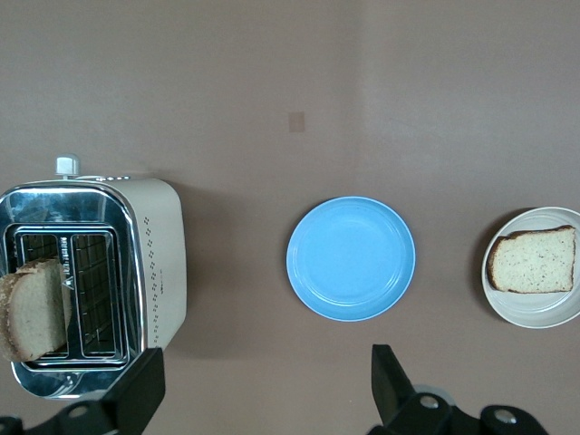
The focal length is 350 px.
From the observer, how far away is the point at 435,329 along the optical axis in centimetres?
58.3

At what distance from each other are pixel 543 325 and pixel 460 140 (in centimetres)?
33.0

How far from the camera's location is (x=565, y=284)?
0.556 meters

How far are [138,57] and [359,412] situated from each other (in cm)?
67.2

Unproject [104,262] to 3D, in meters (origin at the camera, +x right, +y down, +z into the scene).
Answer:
(-0.216, 0.047, 0.401)

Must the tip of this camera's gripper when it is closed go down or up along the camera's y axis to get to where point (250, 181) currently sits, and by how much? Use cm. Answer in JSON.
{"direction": "up", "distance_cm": 12.3}

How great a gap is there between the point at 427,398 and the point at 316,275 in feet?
1.482

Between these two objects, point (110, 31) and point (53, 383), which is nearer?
point (53, 383)

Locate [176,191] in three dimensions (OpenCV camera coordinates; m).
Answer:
(-0.180, -0.046, 0.540)

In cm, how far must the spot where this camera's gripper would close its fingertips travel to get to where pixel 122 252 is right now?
27.0

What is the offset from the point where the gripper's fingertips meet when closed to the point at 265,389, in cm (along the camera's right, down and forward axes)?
(-3.7, 22.3, 43.0)

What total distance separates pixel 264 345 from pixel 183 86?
16.80 inches

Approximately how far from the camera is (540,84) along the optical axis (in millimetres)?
526

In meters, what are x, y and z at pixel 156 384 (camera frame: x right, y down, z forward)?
(-0.056, 0.066, 0.142)

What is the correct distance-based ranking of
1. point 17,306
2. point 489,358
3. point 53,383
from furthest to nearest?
point 489,358
point 53,383
point 17,306

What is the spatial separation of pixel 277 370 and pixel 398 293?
23.9 centimetres

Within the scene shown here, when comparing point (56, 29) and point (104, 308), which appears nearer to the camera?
point (104, 308)

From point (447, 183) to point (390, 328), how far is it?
25.2cm

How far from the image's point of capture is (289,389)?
595 mm

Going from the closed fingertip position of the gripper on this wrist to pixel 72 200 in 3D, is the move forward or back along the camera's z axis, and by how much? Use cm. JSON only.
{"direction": "forward", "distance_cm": 19.5}

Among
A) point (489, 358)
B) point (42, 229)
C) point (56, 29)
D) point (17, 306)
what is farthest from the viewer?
point (489, 358)

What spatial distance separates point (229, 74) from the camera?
0.516 metres

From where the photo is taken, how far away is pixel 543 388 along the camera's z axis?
0.603 metres

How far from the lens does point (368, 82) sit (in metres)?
0.521

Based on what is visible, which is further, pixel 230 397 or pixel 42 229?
pixel 230 397

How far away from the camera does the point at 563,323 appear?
55.6 centimetres

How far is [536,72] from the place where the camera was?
52.4 centimetres
